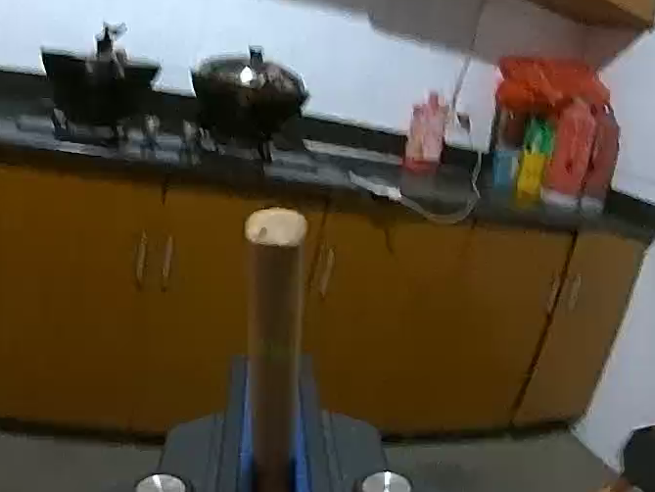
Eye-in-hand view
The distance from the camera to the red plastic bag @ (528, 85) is 1.90 m.
